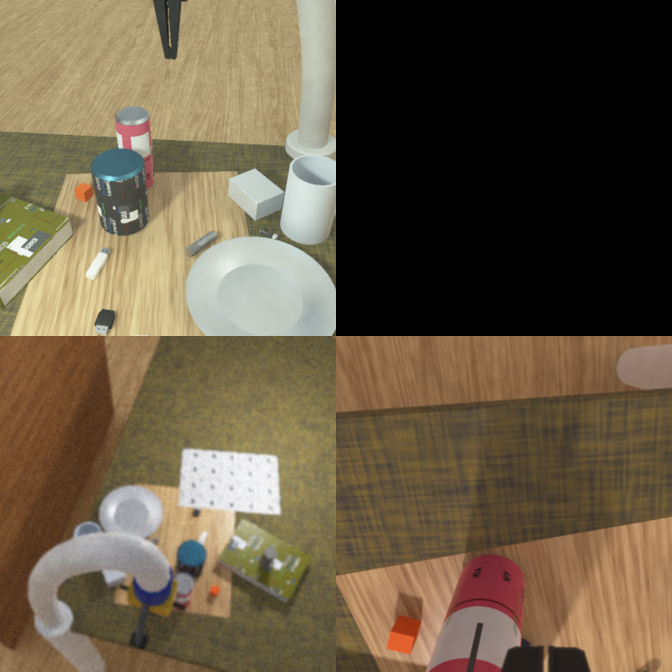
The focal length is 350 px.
TCP lateral offset to the can near <481, 617>: 1.5 in to the left
the can near <481, 617> ahead of fingertips along the tool axis: 4.1 in
the block near <404, 634> offset from gripper (L/R): 4.6 in to the left
the block near <404, 634> ahead of fingertips along the tool axis: 6.3 in
